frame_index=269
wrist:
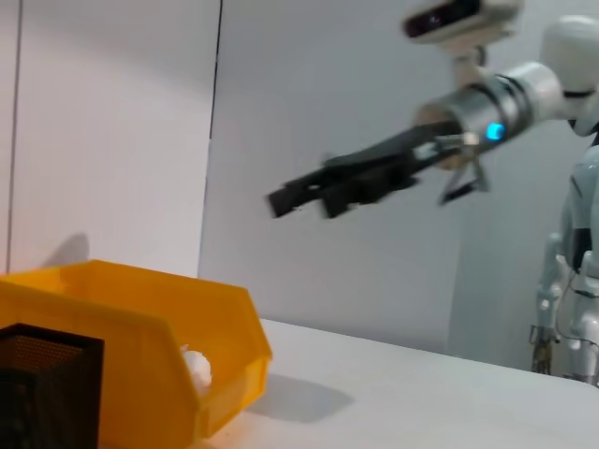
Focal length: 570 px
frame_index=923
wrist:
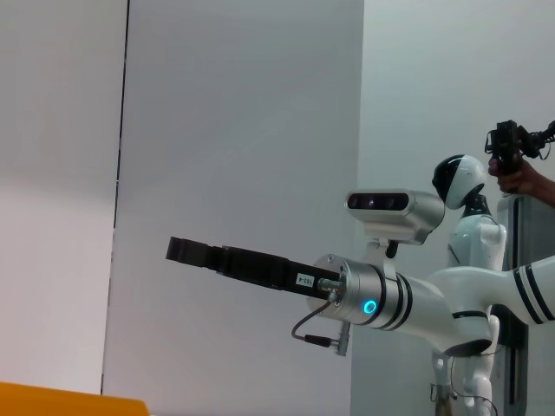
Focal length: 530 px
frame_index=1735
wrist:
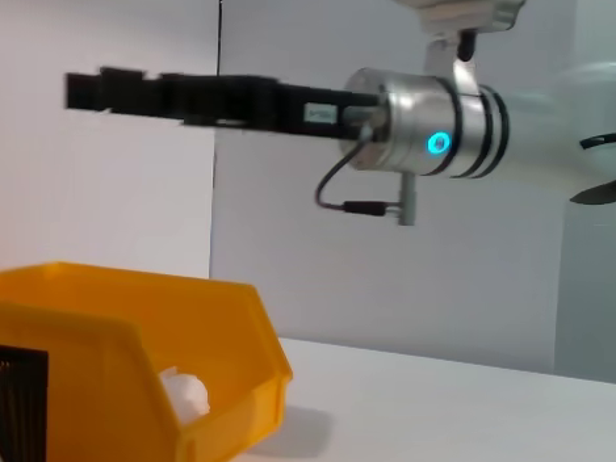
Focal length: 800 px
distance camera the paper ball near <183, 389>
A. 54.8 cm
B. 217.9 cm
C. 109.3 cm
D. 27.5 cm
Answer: A
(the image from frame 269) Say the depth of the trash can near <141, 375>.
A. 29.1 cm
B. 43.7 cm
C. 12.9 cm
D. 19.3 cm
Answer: B
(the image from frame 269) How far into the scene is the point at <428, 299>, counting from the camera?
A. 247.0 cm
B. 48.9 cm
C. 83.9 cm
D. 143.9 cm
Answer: C
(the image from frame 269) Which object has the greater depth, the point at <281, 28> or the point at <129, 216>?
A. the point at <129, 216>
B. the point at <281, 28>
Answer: B
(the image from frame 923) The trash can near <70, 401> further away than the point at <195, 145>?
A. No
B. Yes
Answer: A
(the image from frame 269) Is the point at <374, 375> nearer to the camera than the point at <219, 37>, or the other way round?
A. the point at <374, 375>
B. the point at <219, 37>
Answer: A
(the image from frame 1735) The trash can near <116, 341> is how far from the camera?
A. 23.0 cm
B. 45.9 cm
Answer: B
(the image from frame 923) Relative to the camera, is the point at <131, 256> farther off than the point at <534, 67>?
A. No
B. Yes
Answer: A
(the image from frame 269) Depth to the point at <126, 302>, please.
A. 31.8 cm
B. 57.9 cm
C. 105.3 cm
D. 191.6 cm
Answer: B
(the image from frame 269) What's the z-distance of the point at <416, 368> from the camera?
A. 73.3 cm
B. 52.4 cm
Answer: A
